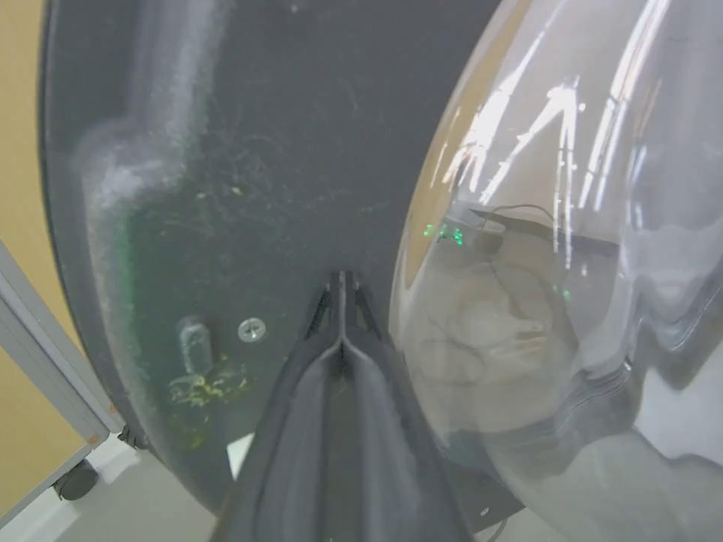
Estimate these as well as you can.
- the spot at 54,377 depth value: 0.447 metres
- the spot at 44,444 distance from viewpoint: 0.473 metres
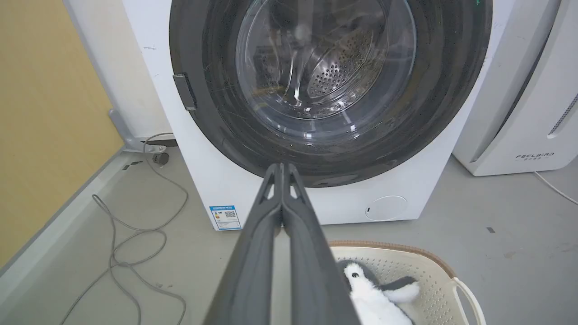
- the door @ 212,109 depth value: 0.388 metres
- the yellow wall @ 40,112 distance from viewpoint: 0.665 metres
